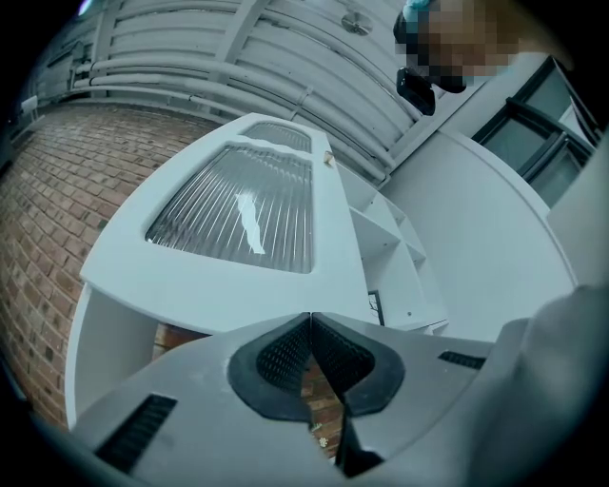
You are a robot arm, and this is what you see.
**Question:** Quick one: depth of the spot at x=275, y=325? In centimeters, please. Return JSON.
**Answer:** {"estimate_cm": 8.1}

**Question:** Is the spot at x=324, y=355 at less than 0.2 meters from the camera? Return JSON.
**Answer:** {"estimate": true}

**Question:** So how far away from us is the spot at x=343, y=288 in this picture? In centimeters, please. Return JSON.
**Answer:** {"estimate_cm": 13.2}

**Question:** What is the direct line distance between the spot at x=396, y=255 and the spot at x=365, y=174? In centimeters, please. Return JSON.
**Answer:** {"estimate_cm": 106.7}

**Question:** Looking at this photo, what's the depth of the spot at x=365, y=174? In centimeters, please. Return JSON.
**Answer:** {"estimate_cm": 126.9}

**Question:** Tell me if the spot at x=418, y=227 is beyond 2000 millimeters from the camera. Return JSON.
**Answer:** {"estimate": false}

